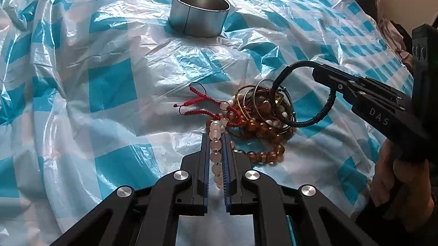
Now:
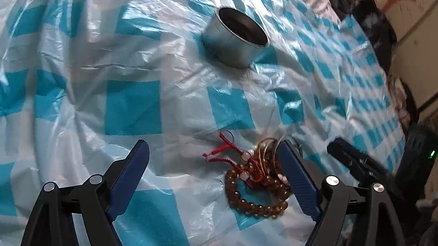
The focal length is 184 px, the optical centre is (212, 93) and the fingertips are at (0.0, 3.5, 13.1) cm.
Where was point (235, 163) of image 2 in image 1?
[214, 113]
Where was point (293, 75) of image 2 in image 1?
[265, 31]
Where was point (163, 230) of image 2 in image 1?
[142, 180]
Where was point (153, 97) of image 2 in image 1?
[126, 72]
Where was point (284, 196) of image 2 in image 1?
[277, 139]
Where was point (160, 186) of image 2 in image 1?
[137, 142]
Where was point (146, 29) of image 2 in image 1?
[114, 24]
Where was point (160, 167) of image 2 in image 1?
[139, 128]
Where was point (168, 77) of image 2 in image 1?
[136, 53]
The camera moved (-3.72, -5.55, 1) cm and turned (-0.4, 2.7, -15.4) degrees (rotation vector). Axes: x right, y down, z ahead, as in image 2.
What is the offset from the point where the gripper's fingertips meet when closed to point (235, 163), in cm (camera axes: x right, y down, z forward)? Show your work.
Match in image 1: (214, 113)
Lens distortion: too large to triangulate
Depth ≈ 18.6 cm
Right of the camera ≈ 2.5 cm
Down from the camera ≈ 7.5 cm
Offset = (right, down, depth) − fingertips = (2.5, 7.5, 18.6) − (0.0, 3.5, 13.1) = (2.5, 4.0, 5.5) cm
Between the fingers? no
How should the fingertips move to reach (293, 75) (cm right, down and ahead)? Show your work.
Match in image 1: (265, 31)
Lens distortion: small
Without the rotation = (265, 31) rotated by (0.4, -2.7, 15.4) degrees = (270, 45)
Parallax in y = 45 − 75 = -30 px
Pixels from centre = 45 − 93 = -48 px
Depth = (focal length × move down − pixels from centre × move ahead) ÷ parallax = (184 × (-5.55) − (-48) × 1) ÷ (-30) = (-1021.2 − (-48)) ÷ (-30) = -973.2 ÷ (-30) = 32.4 cm
Right of the camera ≈ 15.4 cm
Down from the camera ≈ -3.4 cm
Offset = (right, down, depth) − fingertips = (15.4, -3.4, 32.4) − (0.0, 3.5, 13.1) = (15.4, -6.9, 19.3) cm
Between the fingers? no
